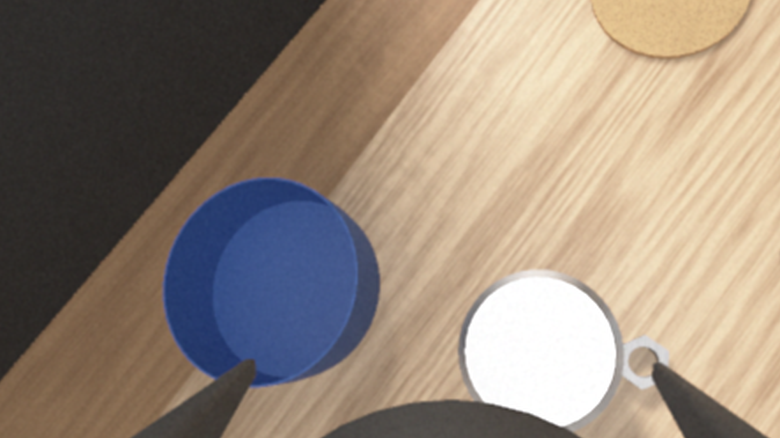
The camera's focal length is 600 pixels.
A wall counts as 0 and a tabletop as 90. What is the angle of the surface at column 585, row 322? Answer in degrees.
90
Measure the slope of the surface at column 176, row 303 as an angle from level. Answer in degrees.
89
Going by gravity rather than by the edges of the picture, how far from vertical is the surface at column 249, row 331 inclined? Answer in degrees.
90
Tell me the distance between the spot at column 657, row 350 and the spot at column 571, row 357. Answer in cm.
12
